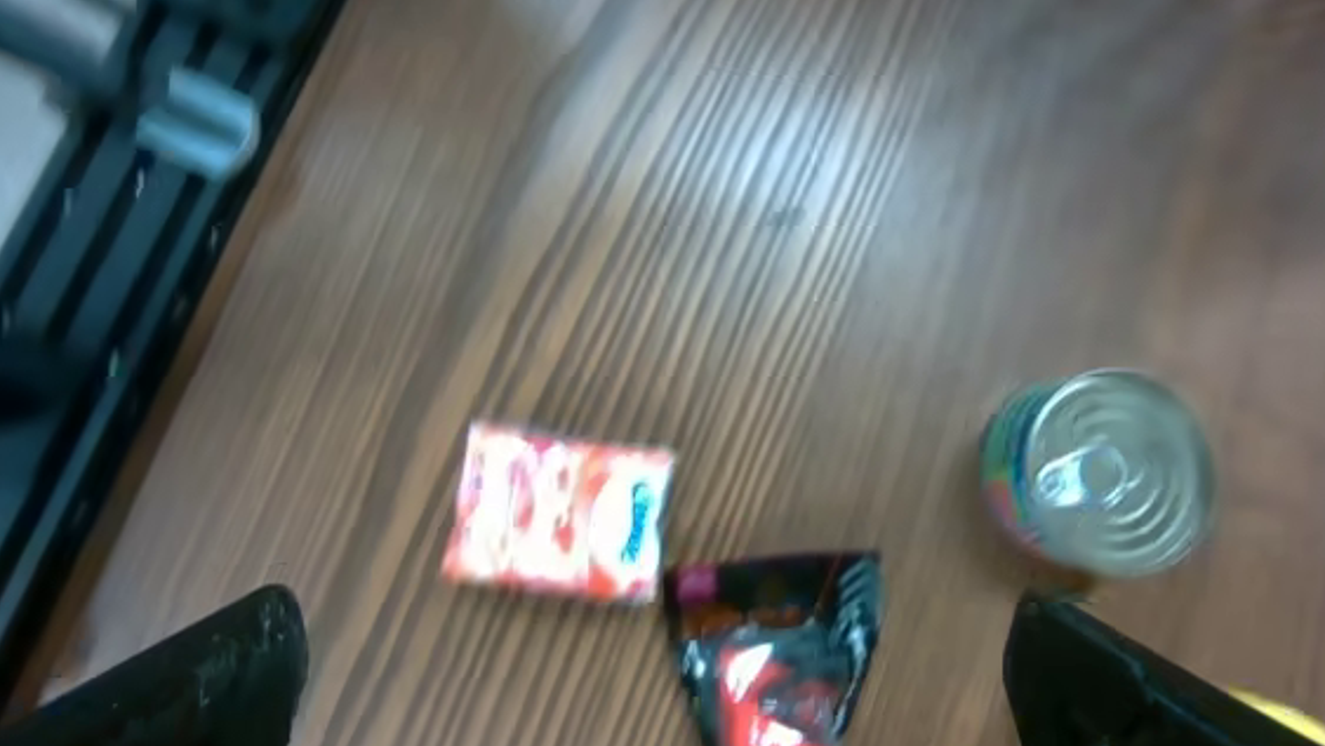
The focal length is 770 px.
If you slide a card upward over the picture from the bottom, which of the packet at pixel (561, 497) or the red-and-black pouch at pixel (775, 615) disappears sooner? the red-and-black pouch
Would light from a torch held at the can at pixel (1095, 455) have to travel right or left across the picture to reach the packet at pixel (561, 497)? left
If the packet at pixel (561, 497) started tipping sideways toward the red-and-black pouch at pixel (775, 615), which side of the packet at pixel (561, 497), left or right as the camera sees it, would need a brace? right
For someone standing behind the camera and facing the same way, is the red-and-black pouch at pixel (775, 615) to their left or right of the can at pixel (1095, 455)? left
